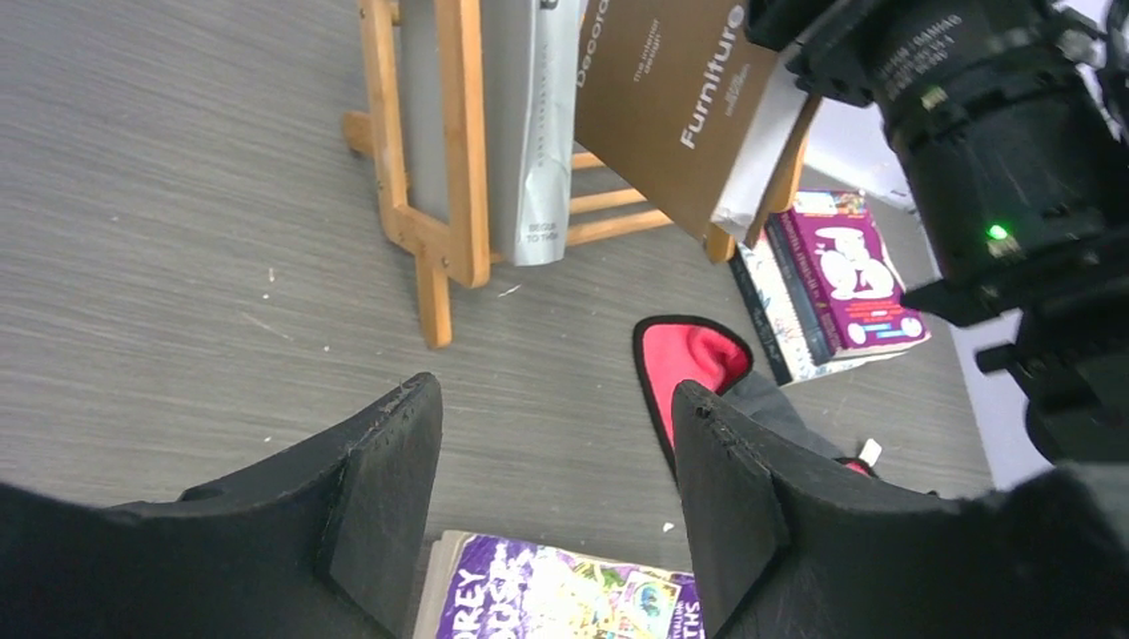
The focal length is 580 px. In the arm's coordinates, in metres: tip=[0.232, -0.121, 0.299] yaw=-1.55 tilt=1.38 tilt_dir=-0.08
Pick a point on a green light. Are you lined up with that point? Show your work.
Green light: pixel (996, 233)
Going straight down, the gripper lands at: (353, 532)
Error right in the picture: about 0.126 m
Error up in the picture: about 0.055 m
Picture right, in the arm's axes = (cos(yaw), sin(yaw)) = (cos(-1.55), sin(-1.55)) = (0.021, -1.000)
Picture up, in the arm's axes = (-sin(yaw), cos(yaw)) = (1.000, 0.021)
Move = error right * picture right + error up * picture up = 0.126 * (0.021, -1.000) + 0.055 * (1.000, 0.021) = (0.058, -0.125) m
New position = tip + move = (0.232, -0.121) + (0.058, -0.125) = (0.290, -0.246) m
Length of the move = sqrt(0.058^2 + (-0.125)^2) = 0.138 m
Lined up (within 0.02 m)? 0.138 >= 0.02, so no
